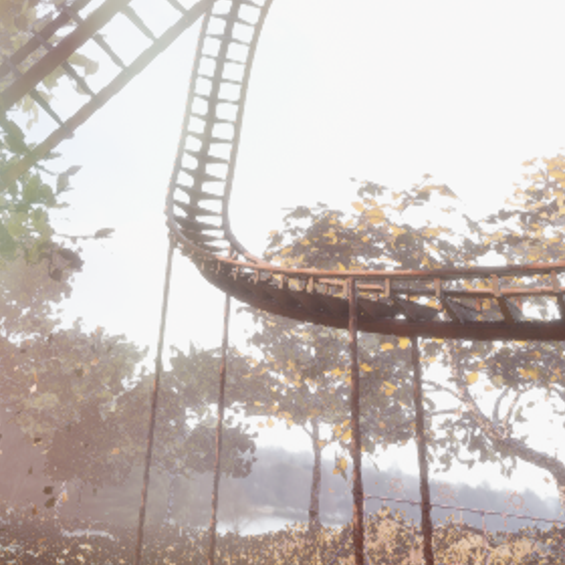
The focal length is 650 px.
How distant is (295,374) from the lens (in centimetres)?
7523

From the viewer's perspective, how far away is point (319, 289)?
77.4 meters

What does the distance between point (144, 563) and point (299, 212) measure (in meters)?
23.5

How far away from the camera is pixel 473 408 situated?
53541 millimetres

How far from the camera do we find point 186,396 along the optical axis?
75.2 meters

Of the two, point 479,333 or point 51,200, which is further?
point 51,200

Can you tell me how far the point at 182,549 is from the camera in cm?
4679

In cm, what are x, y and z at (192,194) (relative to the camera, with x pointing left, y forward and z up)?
(349, 2454, 343)

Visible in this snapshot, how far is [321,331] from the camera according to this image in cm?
8525

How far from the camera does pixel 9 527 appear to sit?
44.6m

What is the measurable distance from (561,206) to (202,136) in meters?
46.3

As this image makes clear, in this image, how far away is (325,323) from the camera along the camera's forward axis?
1588cm

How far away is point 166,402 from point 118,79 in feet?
208

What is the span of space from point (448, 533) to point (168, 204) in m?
42.1

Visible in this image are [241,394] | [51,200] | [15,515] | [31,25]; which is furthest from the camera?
[241,394]

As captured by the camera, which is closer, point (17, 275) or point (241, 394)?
point (17, 275)

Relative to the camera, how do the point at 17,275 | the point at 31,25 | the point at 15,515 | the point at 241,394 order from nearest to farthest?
the point at 31,25 → the point at 15,515 → the point at 17,275 → the point at 241,394

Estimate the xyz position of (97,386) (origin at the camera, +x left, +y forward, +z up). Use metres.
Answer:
(22.84, 80.08, -12.20)

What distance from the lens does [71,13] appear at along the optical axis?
41.5ft

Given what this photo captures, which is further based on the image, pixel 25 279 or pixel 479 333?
pixel 25 279

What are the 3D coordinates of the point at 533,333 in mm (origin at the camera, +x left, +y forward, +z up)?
(-4306, 13296, -701)

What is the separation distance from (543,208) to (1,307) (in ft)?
182

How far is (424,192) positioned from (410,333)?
1284 inches
